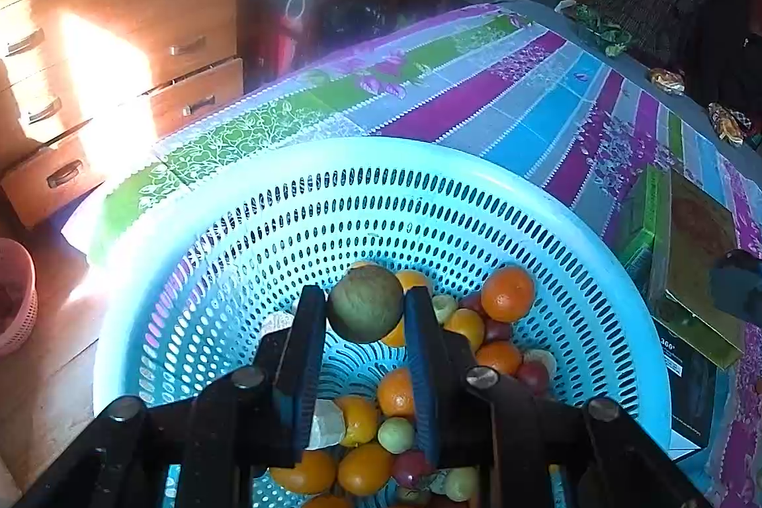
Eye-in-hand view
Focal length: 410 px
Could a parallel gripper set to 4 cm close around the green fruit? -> yes
